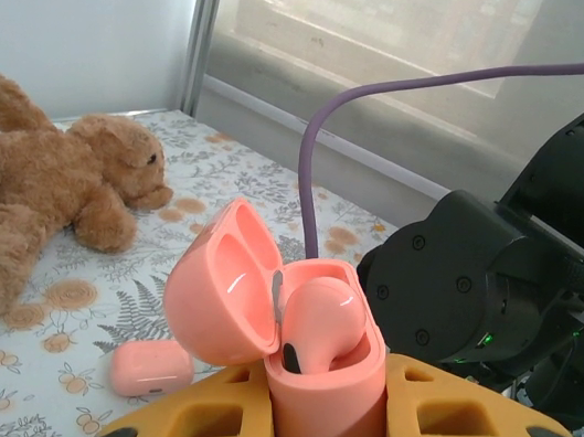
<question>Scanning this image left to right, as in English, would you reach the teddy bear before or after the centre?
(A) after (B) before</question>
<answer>B</answer>
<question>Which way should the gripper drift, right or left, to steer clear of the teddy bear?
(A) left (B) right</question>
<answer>B</answer>
